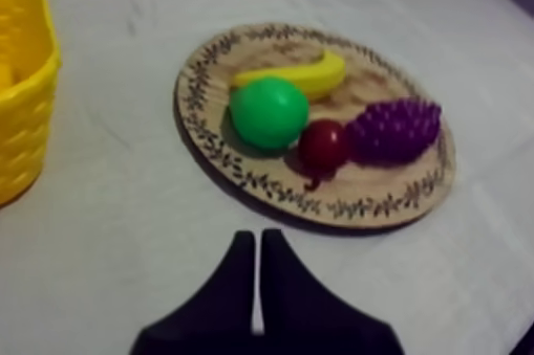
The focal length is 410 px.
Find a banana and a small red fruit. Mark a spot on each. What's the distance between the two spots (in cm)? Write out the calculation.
Banana: pixel (317, 78), depth ≈ 42.9 cm
Small red fruit: pixel (322, 148), depth ≈ 35.4 cm
Gap across the image ≈ 7.9 cm
Depth gap = 42.9 − 35.4 = 7.5 cm
Total distance = √(gap across the image² + depth gap²) = √(7.9² + 7.5²) = 10.9 cm
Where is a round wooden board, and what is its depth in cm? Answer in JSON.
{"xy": [376, 197], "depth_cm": 36.6}
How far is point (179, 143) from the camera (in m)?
0.378
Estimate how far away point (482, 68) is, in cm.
62.4
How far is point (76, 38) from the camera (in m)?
0.456
